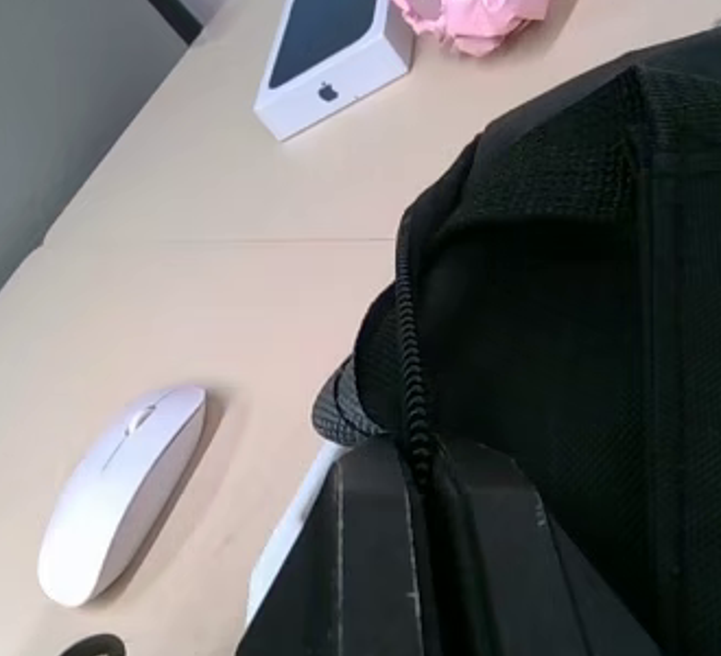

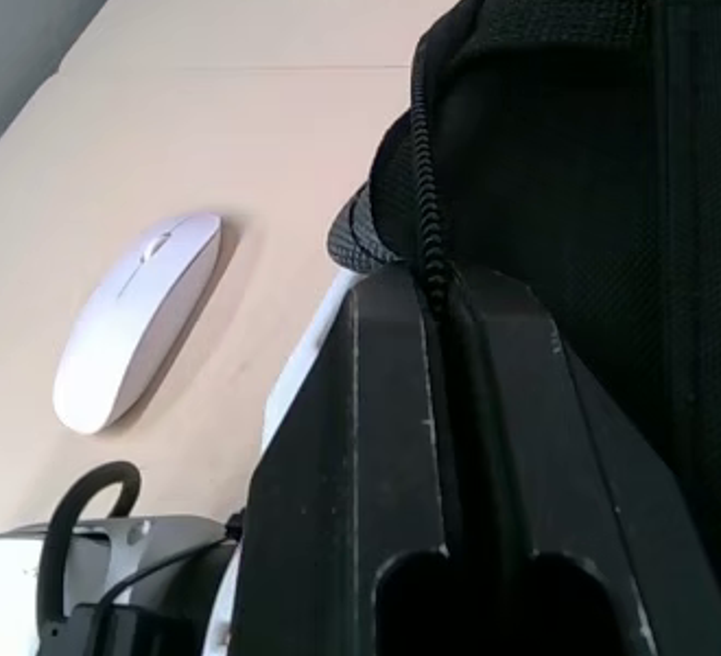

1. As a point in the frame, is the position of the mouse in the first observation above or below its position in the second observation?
below
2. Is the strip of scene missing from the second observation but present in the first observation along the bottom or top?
top
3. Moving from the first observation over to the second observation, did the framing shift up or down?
down
